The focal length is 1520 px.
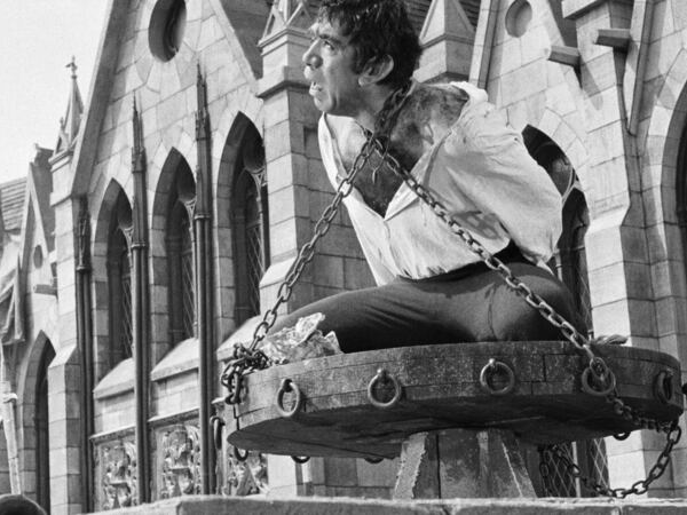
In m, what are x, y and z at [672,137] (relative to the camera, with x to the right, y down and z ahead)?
(3.30, -1.20, 15.23)

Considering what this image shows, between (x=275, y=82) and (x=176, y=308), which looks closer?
(x=275, y=82)

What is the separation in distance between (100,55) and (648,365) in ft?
63.1

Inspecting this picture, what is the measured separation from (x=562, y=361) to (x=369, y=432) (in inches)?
34.7

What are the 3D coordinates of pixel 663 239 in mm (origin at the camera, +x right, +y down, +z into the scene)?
(3176, -176, 15091)

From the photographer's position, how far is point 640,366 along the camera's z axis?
17.5 feet

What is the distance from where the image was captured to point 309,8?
19.9 metres

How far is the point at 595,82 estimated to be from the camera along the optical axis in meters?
15.8

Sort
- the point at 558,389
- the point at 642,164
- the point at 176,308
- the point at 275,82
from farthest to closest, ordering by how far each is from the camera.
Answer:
the point at 176,308
the point at 275,82
the point at 642,164
the point at 558,389

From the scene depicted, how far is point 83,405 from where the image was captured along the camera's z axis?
23425 millimetres

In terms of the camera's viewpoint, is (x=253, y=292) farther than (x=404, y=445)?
Yes

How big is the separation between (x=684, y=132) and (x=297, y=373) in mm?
10685

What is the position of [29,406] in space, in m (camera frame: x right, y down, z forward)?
(-5.35, 2.55, 26.00)

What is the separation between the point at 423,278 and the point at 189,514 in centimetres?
203

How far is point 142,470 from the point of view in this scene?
2137 cm

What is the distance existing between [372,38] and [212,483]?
45.8ft

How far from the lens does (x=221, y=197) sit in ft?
68.2

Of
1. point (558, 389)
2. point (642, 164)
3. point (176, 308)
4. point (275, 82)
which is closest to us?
point (558, 389)

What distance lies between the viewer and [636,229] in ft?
49.6

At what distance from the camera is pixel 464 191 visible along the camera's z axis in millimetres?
5680

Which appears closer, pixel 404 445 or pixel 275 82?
pixel 404 445

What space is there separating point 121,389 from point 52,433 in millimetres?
1905

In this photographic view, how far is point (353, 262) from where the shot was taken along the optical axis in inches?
738
